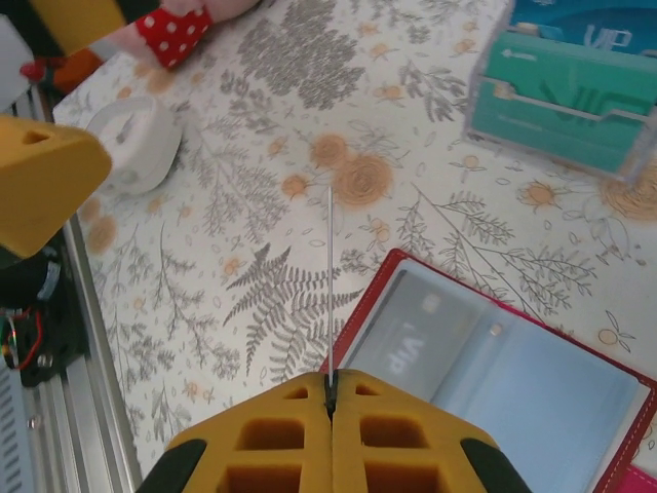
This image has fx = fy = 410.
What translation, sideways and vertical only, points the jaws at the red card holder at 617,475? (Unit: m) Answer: right by 0.137 and down by 0.111
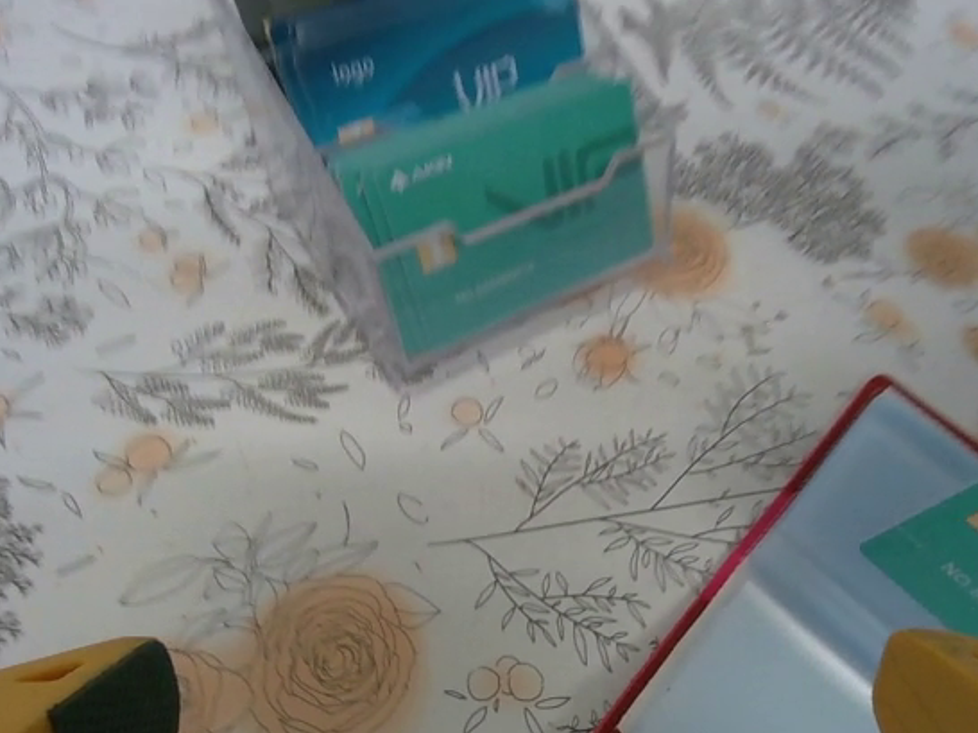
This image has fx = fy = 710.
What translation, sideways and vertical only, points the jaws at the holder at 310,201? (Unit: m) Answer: left by 0.061 and up by 0.038
